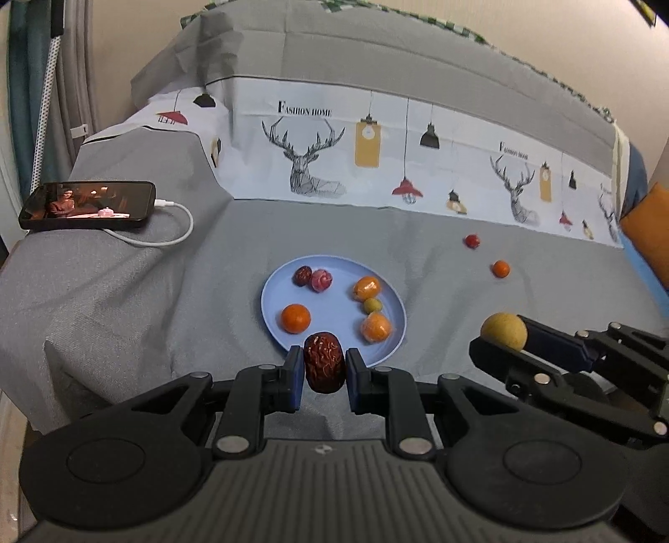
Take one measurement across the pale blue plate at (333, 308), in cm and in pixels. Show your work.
Physical size ≈ 20.6 cm
Edges: (262, 293), (406, 322)
Size in the image = √((406 − 262)² + (322 − 293)²) = 147 px
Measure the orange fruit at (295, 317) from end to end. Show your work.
Physical size ≈ 3.8 cm
Edges: (295, 303), (295, 333)
Size in the image = 333 − 303 = 30 px
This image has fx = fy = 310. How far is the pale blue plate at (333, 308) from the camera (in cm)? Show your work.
Depth = focal length × physical size ÷ size in the image = 310 × 20.6 ÷ 147 = 43.4 cm
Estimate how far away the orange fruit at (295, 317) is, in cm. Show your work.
Depth = focal length × physical size ÷ size in the image = 310 × 3.8 ÷ 30 = 39.3 cm
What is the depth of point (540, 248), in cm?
69.8
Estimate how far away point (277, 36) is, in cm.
55.7
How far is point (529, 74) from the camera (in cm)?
66.5
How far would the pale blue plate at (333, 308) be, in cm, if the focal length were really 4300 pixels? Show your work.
Depth = focal length × physical size ÷ size in the image = 4300 × 20.6 ÷ 147 = 602.6 cm
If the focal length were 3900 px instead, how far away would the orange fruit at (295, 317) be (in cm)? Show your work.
Depth = focal length × physical size ÷ size in the image = 3900 × 3.8 ÷ 30 = 494.0 cm
